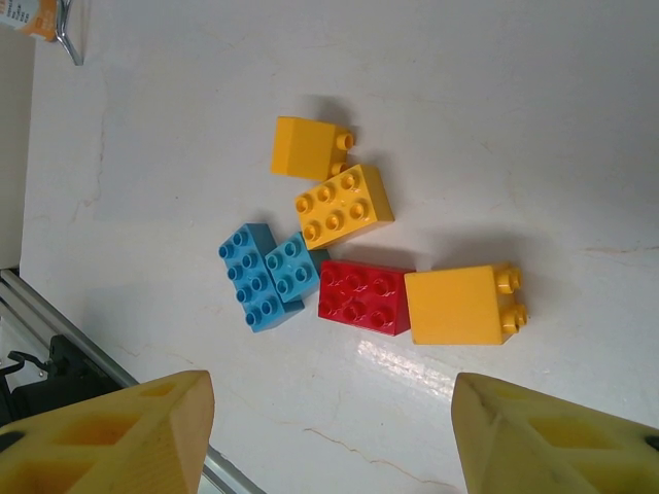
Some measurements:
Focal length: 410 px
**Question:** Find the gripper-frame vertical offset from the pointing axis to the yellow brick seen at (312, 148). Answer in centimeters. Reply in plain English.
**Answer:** The gripper's vertical error to the yellow brick seen at (312, 148), expressed in its own frame, is 2.1 cm up.

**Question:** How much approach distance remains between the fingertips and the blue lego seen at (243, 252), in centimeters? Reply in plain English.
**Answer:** The approach depth from the fingertips to the blue lego seen at (243, 252) is about 16.1 cm.

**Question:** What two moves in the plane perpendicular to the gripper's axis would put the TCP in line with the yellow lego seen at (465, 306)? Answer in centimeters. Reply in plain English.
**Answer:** To line the gripper up with the yellow lego seen at (465, 306) in its own frame, it should move 5.5 cm right and 2.4 cm down.

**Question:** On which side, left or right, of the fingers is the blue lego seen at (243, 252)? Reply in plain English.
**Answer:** In the photo, the blue lego seen at (243, 252) is found to the left of the gripper.

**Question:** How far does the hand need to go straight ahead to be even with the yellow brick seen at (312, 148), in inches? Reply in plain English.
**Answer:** The approach-axis offset between the TCP and the yellow brick seen at (312, 148) is 6.0 in.

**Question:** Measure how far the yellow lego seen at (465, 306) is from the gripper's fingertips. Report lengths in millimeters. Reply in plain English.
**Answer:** From the fingertips, the distance to the yellow lego seen at (465, 306) comes to 91 mm.

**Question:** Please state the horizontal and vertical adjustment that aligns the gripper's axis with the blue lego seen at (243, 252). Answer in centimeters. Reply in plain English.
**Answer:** To center the blue lego seen at (243, 252) on the tool axis, the gripper moves 5.7 cm left and 4.8 cm down.

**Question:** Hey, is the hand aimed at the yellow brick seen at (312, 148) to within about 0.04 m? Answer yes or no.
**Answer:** Yes.

